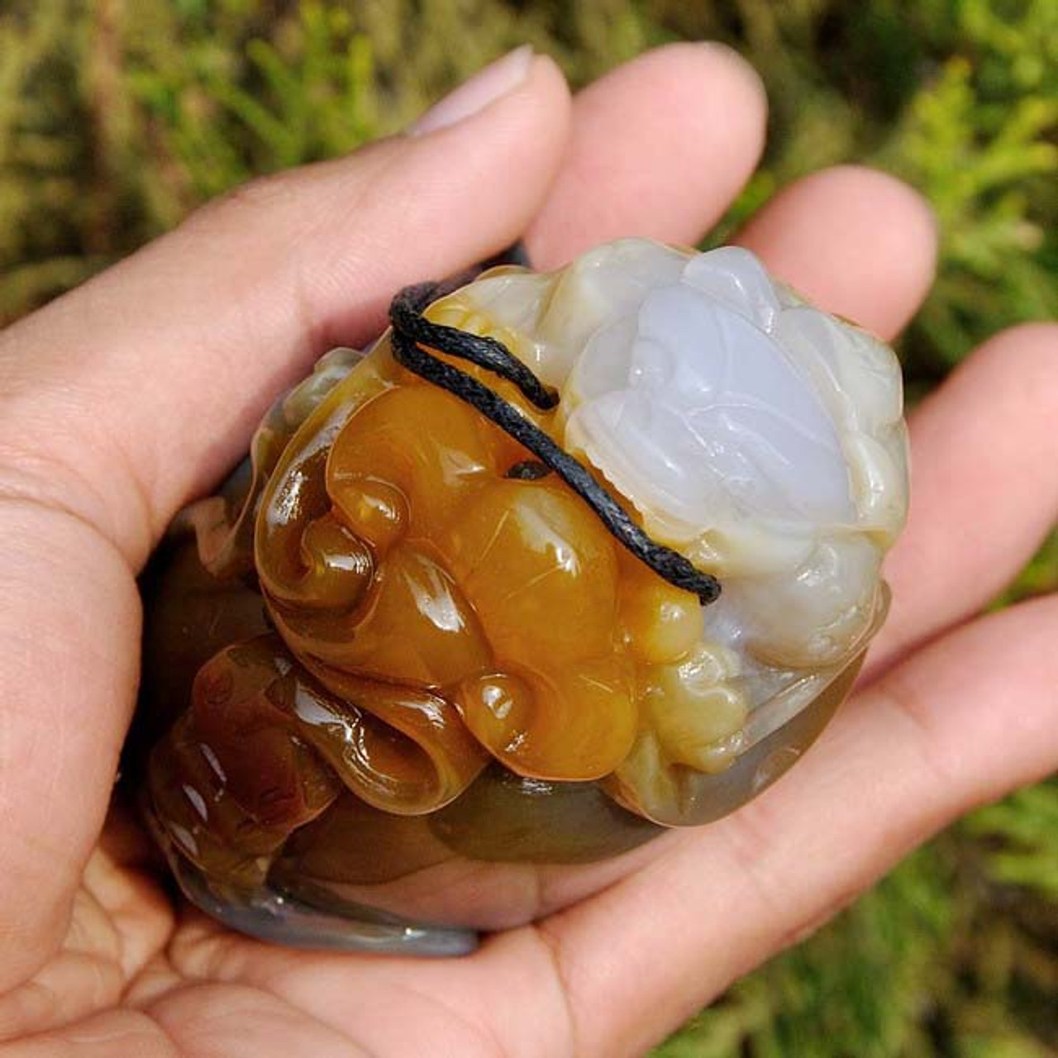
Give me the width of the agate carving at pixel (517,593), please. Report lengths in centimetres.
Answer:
I'd say 4.3 cm.
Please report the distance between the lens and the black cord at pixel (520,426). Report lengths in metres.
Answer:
0.164 m or so.
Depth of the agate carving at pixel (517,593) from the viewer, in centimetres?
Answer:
16.2 cm or so.
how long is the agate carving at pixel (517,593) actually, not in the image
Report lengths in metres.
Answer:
Estimated 0.064 m.
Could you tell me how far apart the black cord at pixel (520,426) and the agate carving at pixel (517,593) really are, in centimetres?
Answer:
The distance is about 1.2 cm.
